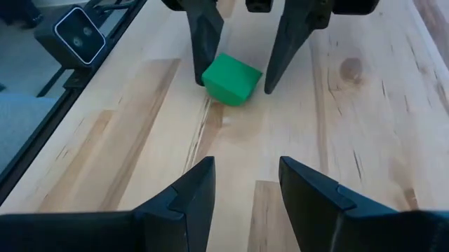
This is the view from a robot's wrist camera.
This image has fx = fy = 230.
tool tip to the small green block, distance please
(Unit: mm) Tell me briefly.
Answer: The gap between the jaw tips and the small green block is about 83 mm.
